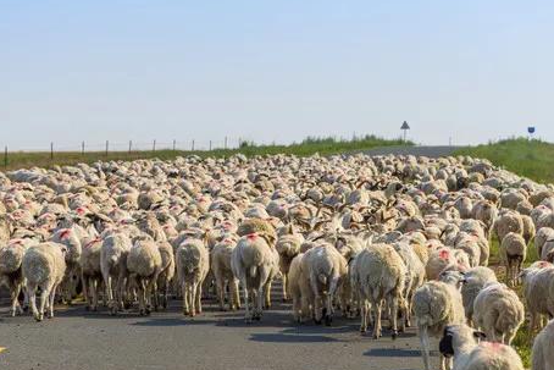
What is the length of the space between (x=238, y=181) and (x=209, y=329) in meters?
29.9

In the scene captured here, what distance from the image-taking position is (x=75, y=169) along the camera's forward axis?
200 ft

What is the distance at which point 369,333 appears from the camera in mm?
19956

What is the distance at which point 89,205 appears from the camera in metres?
35.6

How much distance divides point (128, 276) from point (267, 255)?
350 centimetres

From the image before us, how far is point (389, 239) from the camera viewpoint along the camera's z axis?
2483cm

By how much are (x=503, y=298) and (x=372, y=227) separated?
13.9 meters

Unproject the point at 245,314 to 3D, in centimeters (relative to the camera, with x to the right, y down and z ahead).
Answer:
(-63, 263, 2187)

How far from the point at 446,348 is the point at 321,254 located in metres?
7.21

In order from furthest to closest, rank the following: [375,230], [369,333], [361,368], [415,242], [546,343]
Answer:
[375,230] > [415,242] > [369,333] > [361,368] > [546,343]

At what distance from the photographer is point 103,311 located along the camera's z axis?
909 inches

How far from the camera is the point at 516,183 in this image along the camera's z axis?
46359 millimetres

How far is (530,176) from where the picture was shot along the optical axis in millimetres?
64463

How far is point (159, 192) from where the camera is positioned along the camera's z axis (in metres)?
42.7

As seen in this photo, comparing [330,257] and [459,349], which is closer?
[459,349]

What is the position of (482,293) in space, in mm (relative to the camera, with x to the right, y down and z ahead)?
(3040, 1606, 15804)

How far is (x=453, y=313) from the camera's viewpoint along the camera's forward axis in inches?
634

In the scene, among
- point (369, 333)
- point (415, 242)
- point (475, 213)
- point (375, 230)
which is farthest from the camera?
point (475, 213)

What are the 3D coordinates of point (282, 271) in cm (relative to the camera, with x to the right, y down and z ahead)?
(13, 202, 2502)

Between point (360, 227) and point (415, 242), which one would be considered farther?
point (360, 227)

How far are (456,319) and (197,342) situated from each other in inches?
201

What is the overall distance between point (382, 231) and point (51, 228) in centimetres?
866

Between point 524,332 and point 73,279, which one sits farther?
point 73,279
